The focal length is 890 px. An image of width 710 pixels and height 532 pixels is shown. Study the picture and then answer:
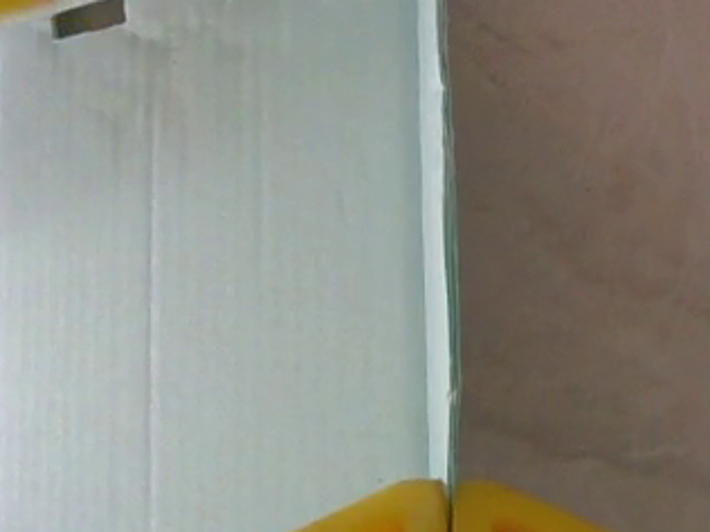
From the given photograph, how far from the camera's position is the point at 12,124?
17.3 cm

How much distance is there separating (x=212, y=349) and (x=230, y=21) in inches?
2.29

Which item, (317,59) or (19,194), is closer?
(317,59)

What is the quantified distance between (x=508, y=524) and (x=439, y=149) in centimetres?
7.7

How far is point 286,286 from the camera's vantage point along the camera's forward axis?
0.154 meters

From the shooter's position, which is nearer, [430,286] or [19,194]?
[430,286]

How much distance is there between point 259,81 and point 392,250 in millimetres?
38

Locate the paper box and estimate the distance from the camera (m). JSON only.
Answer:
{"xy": [212, 310], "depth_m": 0.158}

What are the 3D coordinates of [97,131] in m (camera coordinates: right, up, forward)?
(-0.047, 0.025, 0.166)

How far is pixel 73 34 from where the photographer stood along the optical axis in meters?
0.168

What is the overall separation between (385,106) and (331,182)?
0.016m

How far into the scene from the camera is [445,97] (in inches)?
5.92

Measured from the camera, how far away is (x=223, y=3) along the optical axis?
15.8 cm

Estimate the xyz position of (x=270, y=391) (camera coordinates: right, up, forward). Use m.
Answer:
(-0.014, -0.021, 0.155)

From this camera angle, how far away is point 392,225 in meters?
0.148

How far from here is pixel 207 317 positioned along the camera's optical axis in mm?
159

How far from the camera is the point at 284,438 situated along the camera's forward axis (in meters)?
0.154
